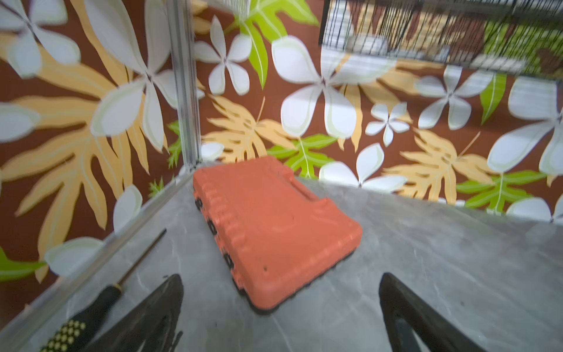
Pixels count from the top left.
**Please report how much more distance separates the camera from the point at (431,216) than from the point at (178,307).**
About 14.0 inches

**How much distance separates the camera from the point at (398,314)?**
About 3.2 inches

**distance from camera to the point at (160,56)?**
About 15.6 inches

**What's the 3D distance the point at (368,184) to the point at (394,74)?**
About 10.1 inches

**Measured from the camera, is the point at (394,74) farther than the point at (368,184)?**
No

